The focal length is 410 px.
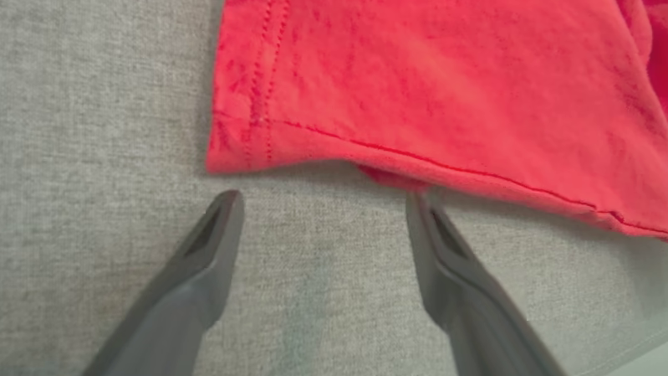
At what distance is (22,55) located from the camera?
0.093m

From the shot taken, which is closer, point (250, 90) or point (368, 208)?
point (250, 90)

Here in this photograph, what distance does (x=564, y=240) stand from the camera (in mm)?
220

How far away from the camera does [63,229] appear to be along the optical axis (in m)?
0.093

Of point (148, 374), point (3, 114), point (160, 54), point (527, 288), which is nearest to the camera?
point (148, 374)

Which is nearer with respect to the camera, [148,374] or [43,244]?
[148,374]

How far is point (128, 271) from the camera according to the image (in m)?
0.101

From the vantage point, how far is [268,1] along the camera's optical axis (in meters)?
0.116

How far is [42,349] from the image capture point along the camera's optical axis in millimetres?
90

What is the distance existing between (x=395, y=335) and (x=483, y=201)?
0.072 meters

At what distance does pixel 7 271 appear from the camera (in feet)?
0.284

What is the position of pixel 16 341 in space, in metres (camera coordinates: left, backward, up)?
(0.072, -0.087, -0.035)

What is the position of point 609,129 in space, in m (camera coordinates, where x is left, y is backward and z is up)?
(-0.128, -0.194, 0.027)

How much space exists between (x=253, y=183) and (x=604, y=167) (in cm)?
16.8

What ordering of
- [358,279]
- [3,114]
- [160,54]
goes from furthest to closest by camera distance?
[358,279], [160,54], [3,114]

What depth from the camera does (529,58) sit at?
0.162 m

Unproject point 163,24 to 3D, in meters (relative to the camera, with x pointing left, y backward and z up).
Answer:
(0.049, -0.114, 0.047)

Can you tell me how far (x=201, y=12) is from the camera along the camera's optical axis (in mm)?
122

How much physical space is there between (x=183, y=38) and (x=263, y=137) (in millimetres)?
39

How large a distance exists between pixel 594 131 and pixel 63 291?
21.2 cm

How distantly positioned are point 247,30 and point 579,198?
159mm

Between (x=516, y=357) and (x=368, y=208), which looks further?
(x=368, y=208)

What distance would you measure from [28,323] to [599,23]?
22.5 centimetres
